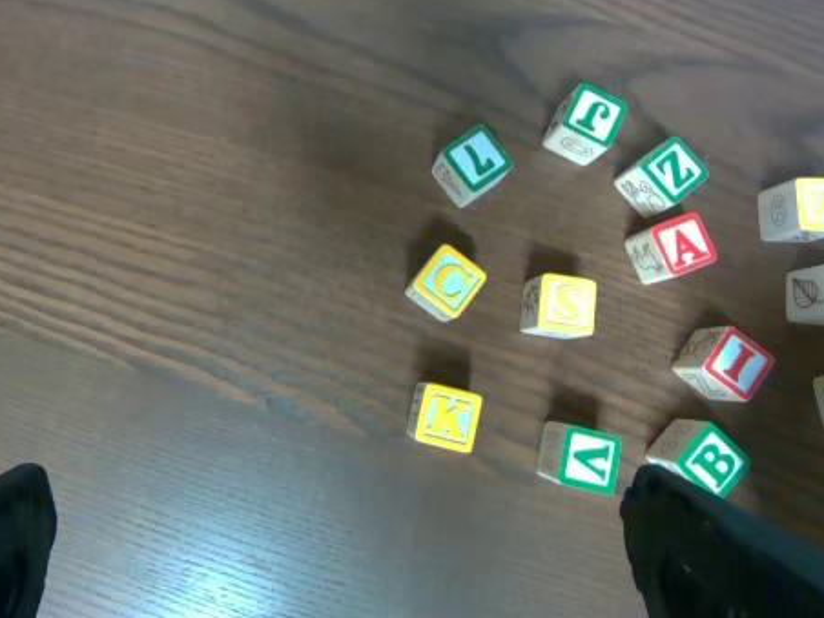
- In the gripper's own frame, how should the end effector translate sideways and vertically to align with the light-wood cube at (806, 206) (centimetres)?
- 26.3 centimeters right, 2.9 centimeters down.
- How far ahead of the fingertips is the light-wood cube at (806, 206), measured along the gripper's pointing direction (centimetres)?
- 24.3 centimeters.
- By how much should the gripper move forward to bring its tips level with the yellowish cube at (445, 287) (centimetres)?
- 21.2 centimeters.
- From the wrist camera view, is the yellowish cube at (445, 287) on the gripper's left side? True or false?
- False.
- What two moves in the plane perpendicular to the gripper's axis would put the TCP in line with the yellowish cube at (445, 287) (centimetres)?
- 5.9 centimeters right, 6.4 centimeters down.
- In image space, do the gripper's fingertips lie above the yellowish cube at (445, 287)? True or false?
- False.
